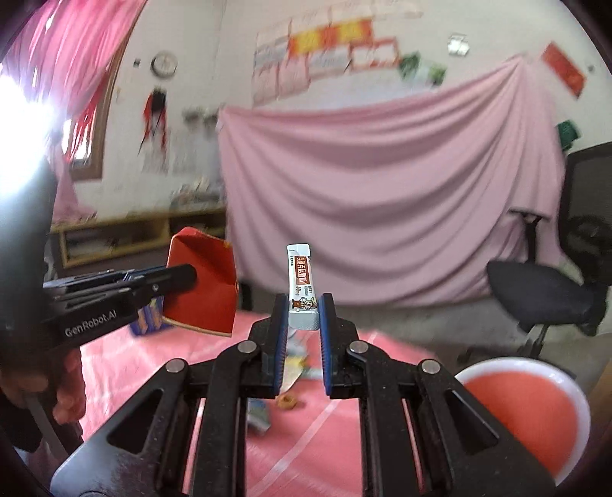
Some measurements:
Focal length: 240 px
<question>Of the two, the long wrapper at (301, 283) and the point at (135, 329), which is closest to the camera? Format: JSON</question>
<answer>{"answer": "long wrapper at (301, 283)"}</answer>
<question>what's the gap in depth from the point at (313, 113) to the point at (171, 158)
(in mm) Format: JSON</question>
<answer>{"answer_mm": 198}</answer>
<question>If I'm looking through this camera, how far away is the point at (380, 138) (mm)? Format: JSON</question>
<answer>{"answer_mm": 955}</answer>
